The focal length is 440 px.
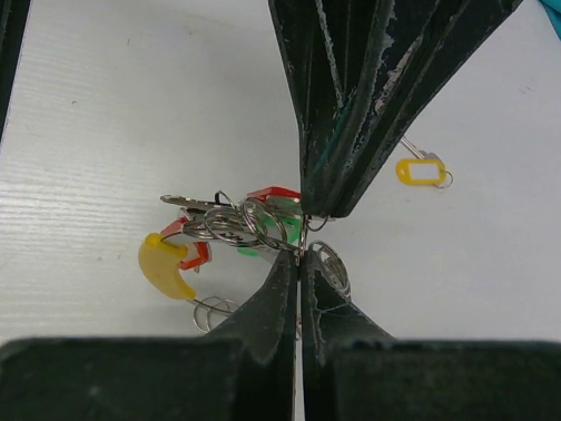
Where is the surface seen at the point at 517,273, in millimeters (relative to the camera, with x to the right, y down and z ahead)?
(208, 55, 368)

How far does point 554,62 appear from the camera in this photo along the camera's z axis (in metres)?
0.479

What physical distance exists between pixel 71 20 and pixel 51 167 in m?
0.102

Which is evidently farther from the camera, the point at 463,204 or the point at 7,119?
the point at 463,204

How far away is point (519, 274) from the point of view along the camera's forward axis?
369 mm

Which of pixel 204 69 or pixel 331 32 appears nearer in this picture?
pixel 331 32

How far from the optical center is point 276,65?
13.22 inches

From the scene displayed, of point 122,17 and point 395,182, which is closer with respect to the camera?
point 122,17

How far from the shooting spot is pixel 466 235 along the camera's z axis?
1.176 feet

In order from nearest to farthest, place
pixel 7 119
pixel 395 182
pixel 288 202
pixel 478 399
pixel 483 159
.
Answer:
1. pixel 478 399
2. pixel 288 202
3. pixel 7 119
4. pixel 395 182
5. pixel 483 159

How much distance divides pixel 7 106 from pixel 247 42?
0.545ft

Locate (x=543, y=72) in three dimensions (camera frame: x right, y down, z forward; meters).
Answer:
(0.294, -0.154, 0.465)

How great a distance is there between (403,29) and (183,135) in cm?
21.7

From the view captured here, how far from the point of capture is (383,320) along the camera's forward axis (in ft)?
1.012

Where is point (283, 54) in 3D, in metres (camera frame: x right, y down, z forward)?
(0.001, -0.049, 0.136)

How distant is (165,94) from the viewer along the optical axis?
297mm

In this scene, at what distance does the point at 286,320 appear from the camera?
8.8 cm

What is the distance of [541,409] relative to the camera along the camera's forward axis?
0.100ft

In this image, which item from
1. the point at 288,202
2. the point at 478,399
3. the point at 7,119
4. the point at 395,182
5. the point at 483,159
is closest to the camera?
the point at 478,399

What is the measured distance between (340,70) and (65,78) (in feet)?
0.731

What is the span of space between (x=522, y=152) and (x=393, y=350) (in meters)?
0.451

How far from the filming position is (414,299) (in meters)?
0.323

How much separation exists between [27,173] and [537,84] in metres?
0.483
